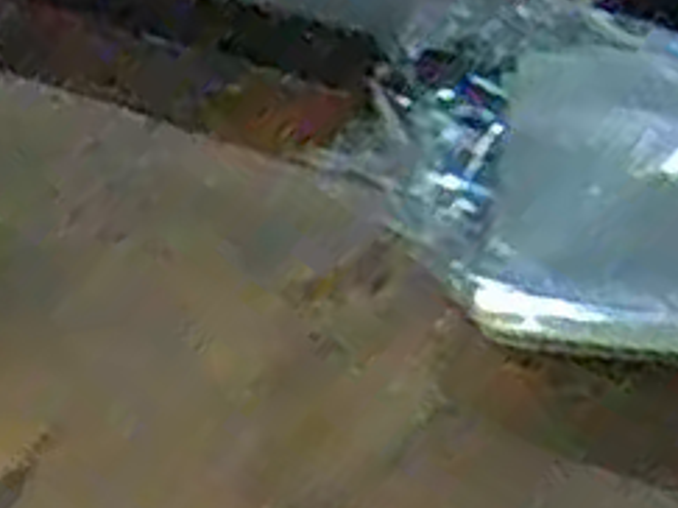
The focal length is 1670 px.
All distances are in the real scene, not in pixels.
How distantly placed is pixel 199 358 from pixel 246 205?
10.3 cm

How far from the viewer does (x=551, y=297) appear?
2.263ft

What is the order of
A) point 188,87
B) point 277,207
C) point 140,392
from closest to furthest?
point 140,392
point 277,207
point 188,87

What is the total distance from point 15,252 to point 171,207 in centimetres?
7.6

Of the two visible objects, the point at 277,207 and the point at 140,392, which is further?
the point at 277,207

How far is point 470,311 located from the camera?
69.5cm

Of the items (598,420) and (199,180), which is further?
(199,180)

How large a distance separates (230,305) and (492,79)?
0.502 feet

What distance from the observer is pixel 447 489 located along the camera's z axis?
64.0 centimetres

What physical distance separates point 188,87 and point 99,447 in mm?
263

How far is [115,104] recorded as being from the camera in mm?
841

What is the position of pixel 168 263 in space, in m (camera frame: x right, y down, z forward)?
(-0.078, 0.004, 0.756)

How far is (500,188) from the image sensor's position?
0.728 m

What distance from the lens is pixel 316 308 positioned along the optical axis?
0.726m

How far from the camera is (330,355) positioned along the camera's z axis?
0.708 m

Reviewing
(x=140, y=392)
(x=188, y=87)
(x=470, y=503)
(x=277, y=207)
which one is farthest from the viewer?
(x=188, y=87)

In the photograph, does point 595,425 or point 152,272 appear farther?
point 152,272

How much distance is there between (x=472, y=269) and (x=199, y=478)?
0.143 m

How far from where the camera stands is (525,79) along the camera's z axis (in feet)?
2.446

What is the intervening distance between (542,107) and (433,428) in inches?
6.40

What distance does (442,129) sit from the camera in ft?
2.377

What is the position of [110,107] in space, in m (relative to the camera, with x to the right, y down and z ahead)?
(-0.116, -0.074, 0.838)

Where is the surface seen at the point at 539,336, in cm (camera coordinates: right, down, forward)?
(8.0, 3.3, 68.6)
